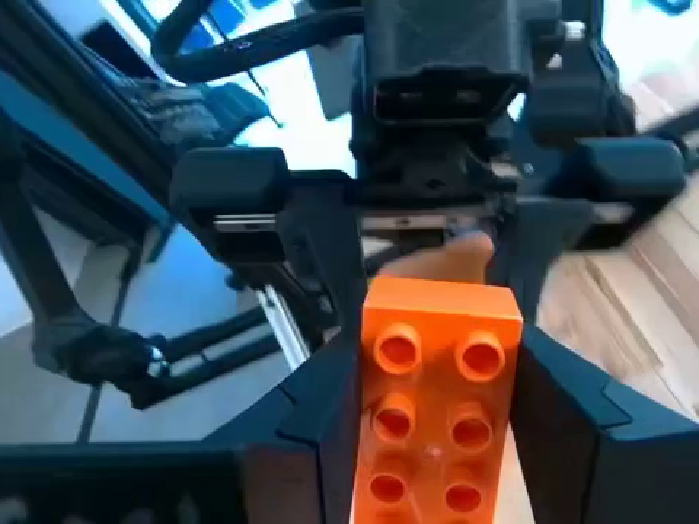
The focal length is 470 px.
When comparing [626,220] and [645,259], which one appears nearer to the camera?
[626,220]

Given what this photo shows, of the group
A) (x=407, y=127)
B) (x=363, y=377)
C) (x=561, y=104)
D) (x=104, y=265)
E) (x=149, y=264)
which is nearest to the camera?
(x=363, y=377)

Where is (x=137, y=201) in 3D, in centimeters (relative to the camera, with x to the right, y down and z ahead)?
(-113.5, -32.5, 262.6)

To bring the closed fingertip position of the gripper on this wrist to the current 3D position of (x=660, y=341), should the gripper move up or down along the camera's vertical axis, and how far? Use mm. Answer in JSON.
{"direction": "down", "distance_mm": 51}

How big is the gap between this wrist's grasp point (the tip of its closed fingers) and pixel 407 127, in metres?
0.084

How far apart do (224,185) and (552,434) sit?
12.8 centimetres

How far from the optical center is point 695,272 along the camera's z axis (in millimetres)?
412

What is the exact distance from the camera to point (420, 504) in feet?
0.334

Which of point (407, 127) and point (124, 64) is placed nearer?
point (407, 127)

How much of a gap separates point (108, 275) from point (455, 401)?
292.0 centimetres

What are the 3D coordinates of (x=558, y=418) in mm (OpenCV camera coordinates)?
(32, 24, 69)

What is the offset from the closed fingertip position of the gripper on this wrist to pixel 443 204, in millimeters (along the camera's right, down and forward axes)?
(15, -39, 59)

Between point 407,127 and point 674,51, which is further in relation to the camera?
point 674,51

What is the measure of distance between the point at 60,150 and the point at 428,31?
8.513 feet

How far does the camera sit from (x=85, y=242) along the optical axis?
2.989 metres

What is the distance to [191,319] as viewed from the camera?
2076mm

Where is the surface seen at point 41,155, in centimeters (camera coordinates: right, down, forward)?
(-144.3, -50.3, 231.7)

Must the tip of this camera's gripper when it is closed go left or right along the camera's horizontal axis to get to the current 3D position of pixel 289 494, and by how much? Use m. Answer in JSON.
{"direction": "left", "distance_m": 0.025}

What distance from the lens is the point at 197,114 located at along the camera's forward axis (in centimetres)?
160.2

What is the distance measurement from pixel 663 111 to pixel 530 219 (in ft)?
1.639

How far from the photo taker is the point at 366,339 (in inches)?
3.73

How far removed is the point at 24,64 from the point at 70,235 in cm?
296.1

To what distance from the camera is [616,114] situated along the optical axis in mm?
399

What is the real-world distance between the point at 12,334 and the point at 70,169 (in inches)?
43.37

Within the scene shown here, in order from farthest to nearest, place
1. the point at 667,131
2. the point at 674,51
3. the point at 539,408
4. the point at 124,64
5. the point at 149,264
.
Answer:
the point at 124,64, the point at 149,264, the point at 674,51, the point at 667,131, the point at 539,408

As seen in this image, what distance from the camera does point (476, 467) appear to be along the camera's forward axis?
9.8cm

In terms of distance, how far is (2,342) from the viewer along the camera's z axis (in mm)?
2816
